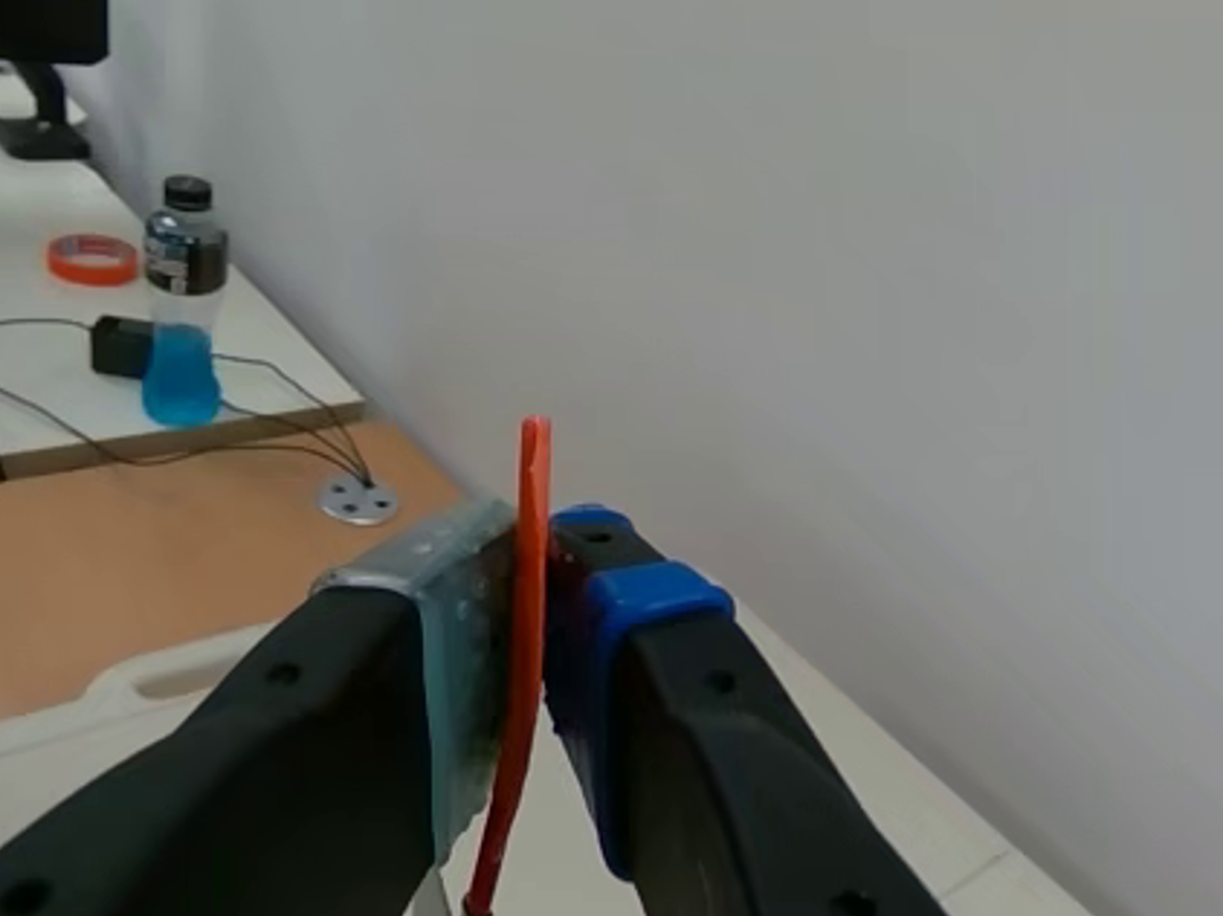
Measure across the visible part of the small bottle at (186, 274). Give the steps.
Physical span ≈ 22.7 cm
Edges: (183, 425), (188, 175)
Span in pixels = sqrt((188 - 183)^2 + (425 - 175)^2) = 250 px
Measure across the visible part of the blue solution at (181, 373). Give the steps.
Physical span ≈ 9.0 cm
Edges: (181, 326), (181, 424)
Span in pixels = 424 - 326 = 98 px
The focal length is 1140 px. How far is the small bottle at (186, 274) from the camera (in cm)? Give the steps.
Depth = focal length * physical span / span in pixels = 1140 * 22.7 / 250 = 103.5 cm
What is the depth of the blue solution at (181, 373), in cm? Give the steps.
Depth = focal length * physical span / span in pixels = 1140 * 9.0 / 98 = 104.7 cm
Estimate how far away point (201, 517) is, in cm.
95.5
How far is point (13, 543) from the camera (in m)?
0.87
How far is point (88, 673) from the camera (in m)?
0.79
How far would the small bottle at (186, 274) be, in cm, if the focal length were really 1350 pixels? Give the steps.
Depth = focal length * physical span / span in pixels = 1350 * 22.7 / 250 = 122.6 cm
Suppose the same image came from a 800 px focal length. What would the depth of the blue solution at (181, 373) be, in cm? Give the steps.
Depth = focal length * physical span / span in pixels = 800 * 9.0 / 98 = 73.5 cm
